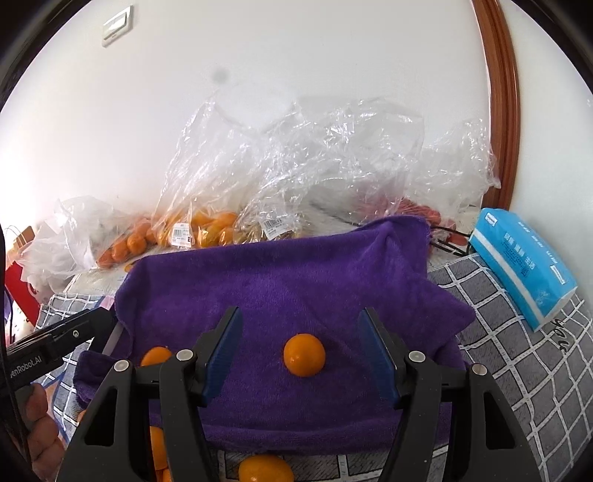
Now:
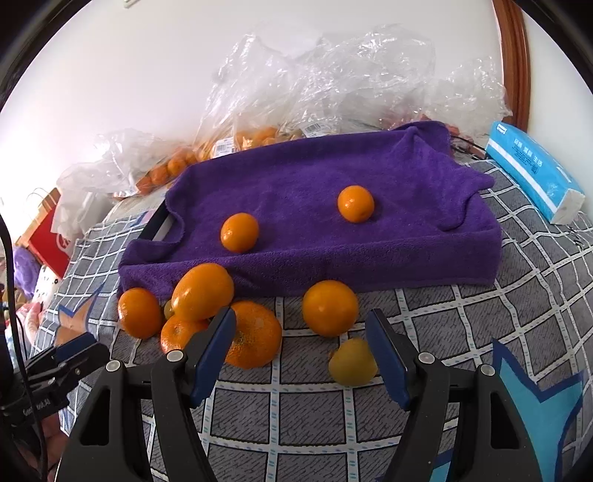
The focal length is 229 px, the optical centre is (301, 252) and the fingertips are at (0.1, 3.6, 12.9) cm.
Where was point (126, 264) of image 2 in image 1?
[80, 380]
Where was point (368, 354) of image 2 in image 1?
out of view
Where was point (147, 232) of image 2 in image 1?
[97, 344]
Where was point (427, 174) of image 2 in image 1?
[397, 298]
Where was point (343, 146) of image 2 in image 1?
[304, 252]
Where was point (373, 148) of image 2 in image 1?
[339, 254]
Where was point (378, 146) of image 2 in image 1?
[345, 252]
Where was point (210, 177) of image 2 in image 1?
[161, 276]
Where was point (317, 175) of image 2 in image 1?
[270, 293]
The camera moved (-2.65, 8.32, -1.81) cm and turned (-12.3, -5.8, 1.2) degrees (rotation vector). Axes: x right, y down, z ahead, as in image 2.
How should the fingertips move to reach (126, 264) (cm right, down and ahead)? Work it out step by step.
Match in image 1: (80, 380)
Lens distortion: too large to triangulate
Estimated depth ≈ 16.9 cm
Right of the camera ≈ -16.5 cm
Down from the camera ≈ 1.1 cm
Offset = (right, down, depth) - fingertips = (-16.5, 1.1, 16.9) - (0.1, 3.6, 12.9) = (-16.6, -2.5, 4.0) cm
Would the fingertips close on that exact spot? no
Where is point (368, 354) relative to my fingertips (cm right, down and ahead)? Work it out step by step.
Match in image 1: out of view, so can't triangulate
Estimated depth ≈ 10.6 cm
Right of the camera ≈ 3.5 cm
Down from the camera ≈ 5.3 cm
Offset = (right, down, depth) - fingertips = (3.5, 5.3, 10.6) - (0.1, 3.6, 12.9) = (3.4, 1.7, -2.3) cm
Would the fingertips close on that exact spot? maybe
